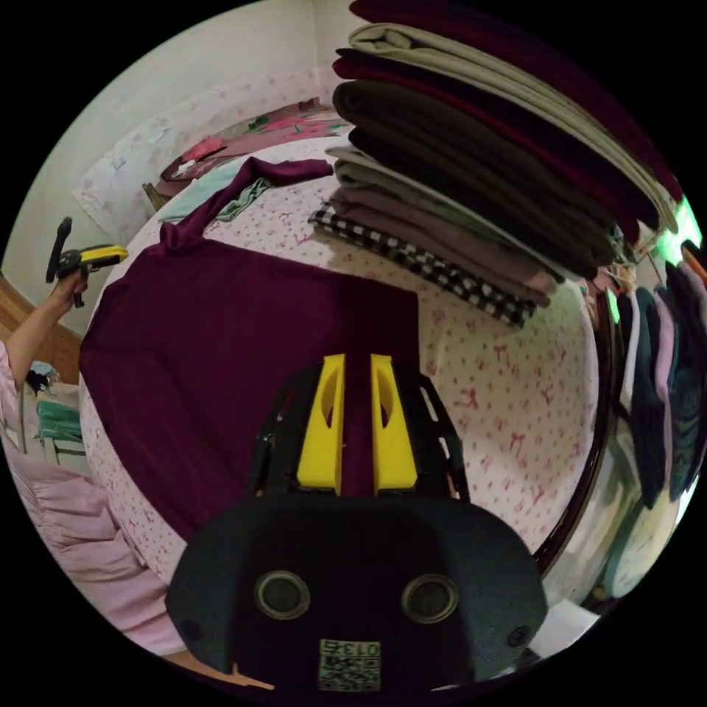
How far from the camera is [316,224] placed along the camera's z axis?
0.853ft

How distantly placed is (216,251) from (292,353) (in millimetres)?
247

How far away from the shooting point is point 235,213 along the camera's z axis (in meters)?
0.311

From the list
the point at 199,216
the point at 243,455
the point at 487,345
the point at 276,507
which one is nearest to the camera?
the point at 276,507

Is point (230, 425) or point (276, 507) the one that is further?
point (230, 425)

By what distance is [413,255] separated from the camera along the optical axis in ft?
0.778

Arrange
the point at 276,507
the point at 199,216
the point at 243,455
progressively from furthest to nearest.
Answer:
1. the point at 199,216
2. the point at 243,455
3. the point at 276,507

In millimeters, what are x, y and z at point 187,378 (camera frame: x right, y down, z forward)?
(-210, 25, 207)

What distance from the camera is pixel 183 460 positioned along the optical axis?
0.168 metres

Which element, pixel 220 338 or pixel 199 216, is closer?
pixel 220 338

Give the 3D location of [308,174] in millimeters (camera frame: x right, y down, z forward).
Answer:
(-102, -398, 335)

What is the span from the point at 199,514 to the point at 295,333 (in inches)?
9.35

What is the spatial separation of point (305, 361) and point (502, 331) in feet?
0.821

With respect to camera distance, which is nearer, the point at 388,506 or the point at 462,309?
the point at 388,506

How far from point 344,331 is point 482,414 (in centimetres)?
18.2

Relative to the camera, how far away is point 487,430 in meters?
0.194

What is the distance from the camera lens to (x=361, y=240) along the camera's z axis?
254 millimetres

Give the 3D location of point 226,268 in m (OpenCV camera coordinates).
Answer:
(-0.197, -0.138, 0.262)

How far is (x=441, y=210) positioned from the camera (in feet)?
0.583

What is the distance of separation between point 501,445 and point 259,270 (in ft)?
1.246

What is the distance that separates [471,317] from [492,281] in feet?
0.172

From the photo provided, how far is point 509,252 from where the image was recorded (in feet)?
0.576

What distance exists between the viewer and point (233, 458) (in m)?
0.182
